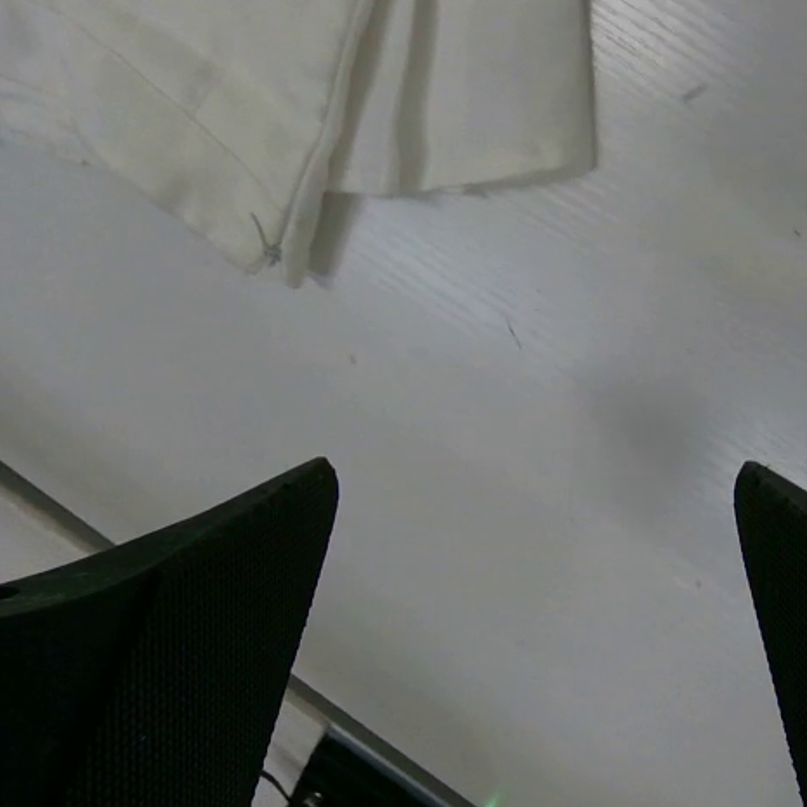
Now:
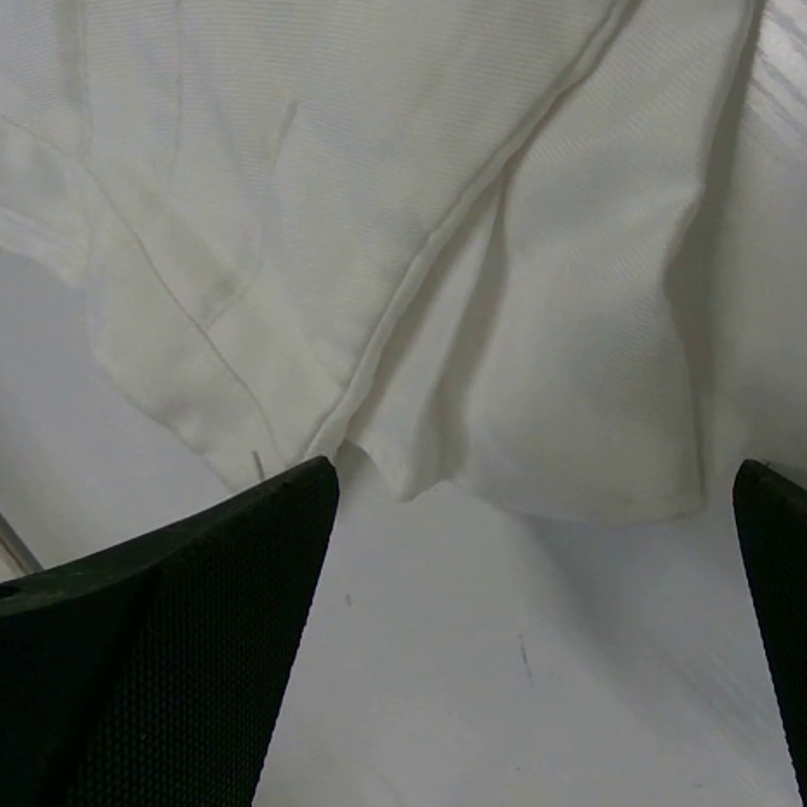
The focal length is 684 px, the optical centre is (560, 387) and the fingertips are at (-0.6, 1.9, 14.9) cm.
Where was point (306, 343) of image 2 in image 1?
[282, 101]
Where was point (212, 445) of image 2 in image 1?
[212, 223]
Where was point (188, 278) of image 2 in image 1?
[170, 74]
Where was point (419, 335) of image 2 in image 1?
[378, 56]
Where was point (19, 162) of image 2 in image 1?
out of view
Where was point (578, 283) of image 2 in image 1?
out of view
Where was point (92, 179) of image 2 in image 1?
[64, 18]
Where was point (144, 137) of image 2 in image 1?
out of view
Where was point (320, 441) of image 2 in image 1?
[308, 184]
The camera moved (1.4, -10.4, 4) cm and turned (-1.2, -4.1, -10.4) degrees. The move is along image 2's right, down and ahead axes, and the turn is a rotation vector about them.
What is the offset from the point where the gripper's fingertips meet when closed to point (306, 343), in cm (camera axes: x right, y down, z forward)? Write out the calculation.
In image 1: (282, 101)
Lens distortion: small
With the camera's turn undone = (282, 101) rotated by (1.2, 4.1, 10.4) degrees = (391, 50)
Shift in y = 50 − 343 = -293 px
Pixels from centre = 50 − 387 = -337 px
Depth = (focal length × move down − pixels from centre × move ahead) ÷ shift = (684 × (-10.4) − (-337) × 4) ÷ (-293) = (-7113.6 − (-1348)) ÷ (-293) = -5765.6 ÷ (-293) = 19.7 cm
Right of the camera = (x − centre x) × depth ÷ focal length = (306 − 560) × 19.7 ÷ 684 = -7.3 cm
Down from the camera = (y − centre y) × depth ÷ focal length = (343 − 387) × 19.7 ÷ 684 = -1.3 cm
Offset = (right, down, depth) − fingertips = (-7.3, -1.3, 19.7) − (-0.6, 1.9, 14.9) = (-6.7, -3.2, 4.8) cm
Between the fingers? no
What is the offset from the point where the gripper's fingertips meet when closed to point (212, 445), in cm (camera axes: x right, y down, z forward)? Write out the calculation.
In image 1: (212, 223)
Lens distortion: small
With the camera's turn undone = (212, 223) rotated by (1.2, 4.1, 10.4) degrees = (305, 159)
Shift in y = 159 − 445 = -286 px
Pixels from centre = 159 − 387 = -228 px
Depth = (focal length × move down − pixels from centre × move ahead) ÷ shift = (684 × (-10.4) − (-228) × 4) ÷ (-286) = (-7113.6 − (-912)) ÷ (-286) = -6201.6 ÷ (-286) = 21.7 cm
Right of the camera = (x − centre x) × depth ÷ focal length = (212 − 560) × 21.7 ÷ 684 = -11.0 cm
Down from the camera = (y − centre y) × depth ÷ focal length = (445 − 387) × 21.7 ÷ 684 = 1.8 cm
Offset = (right, down, depth) − fingertips = (-11.0, 1.8, 21.7) − (-0.6, 1.9, 14.9) = (-10.4, -0.1, 6.8) cm
Between the fingers? no
